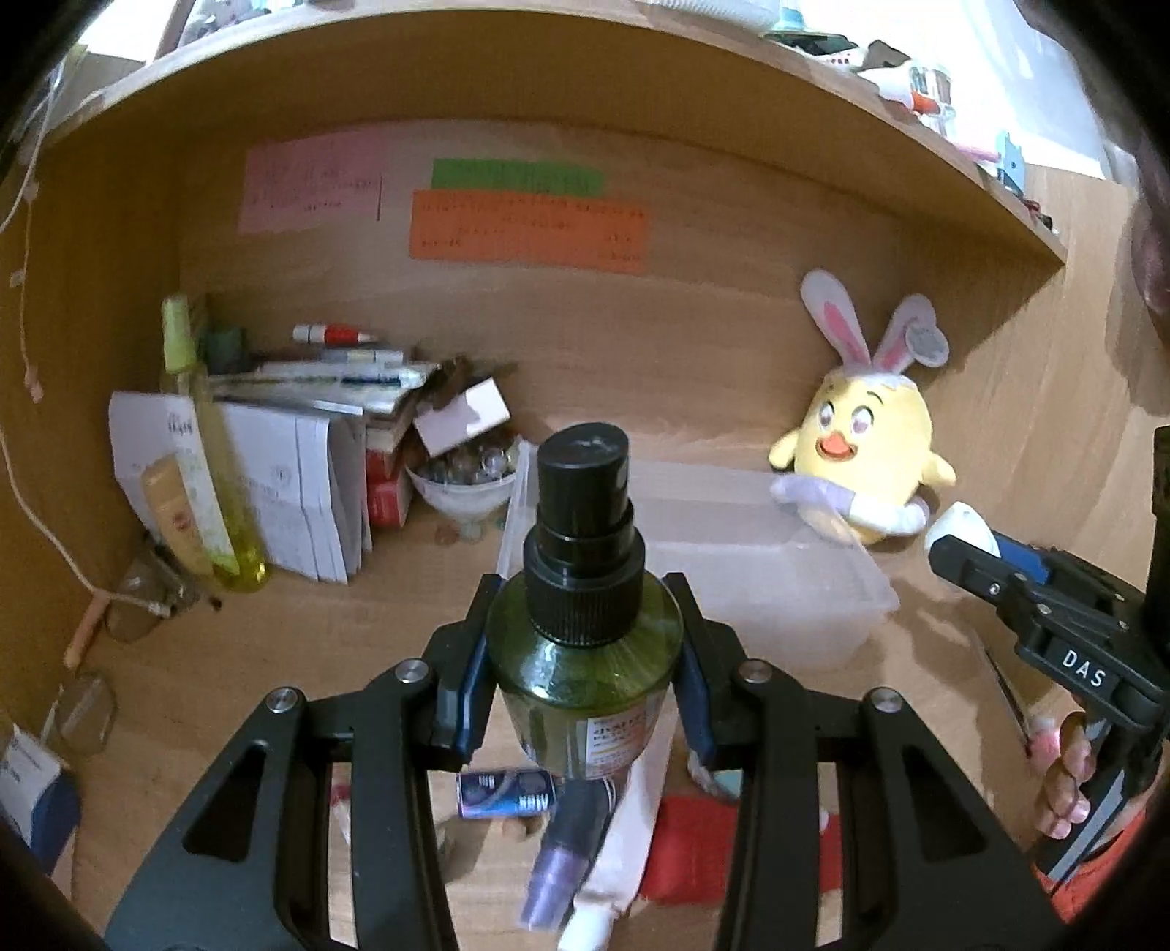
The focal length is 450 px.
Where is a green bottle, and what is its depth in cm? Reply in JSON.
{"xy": [583, 632], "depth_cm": 7.9}
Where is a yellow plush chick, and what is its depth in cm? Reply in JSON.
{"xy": [863, 437], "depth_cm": 35.8}
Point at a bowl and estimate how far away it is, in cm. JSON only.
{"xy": [465, 503], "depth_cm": 33.3}
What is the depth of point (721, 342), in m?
0.43
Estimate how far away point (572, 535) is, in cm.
7.2
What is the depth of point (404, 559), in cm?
32.8
